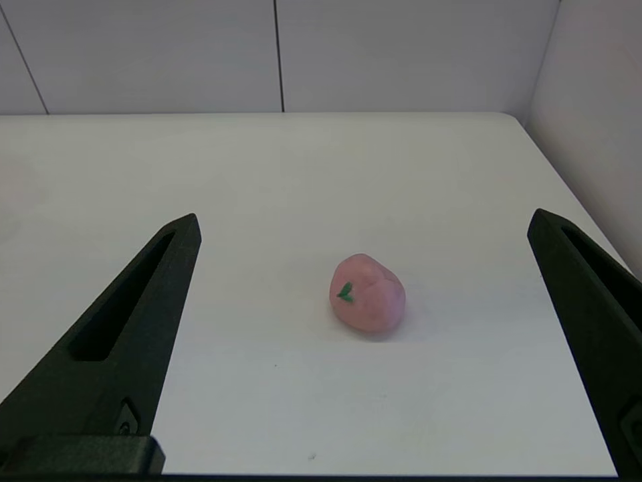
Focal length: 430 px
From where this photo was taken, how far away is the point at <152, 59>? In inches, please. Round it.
I'd estimate 27 inches.

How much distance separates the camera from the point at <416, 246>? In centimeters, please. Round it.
44 centimeters or so.

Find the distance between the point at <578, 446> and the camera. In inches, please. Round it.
The depth is 11 inches.

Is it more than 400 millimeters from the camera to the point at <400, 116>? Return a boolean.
True

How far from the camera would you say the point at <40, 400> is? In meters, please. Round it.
Roughly 0.07 meters.

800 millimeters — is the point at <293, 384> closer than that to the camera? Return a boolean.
True

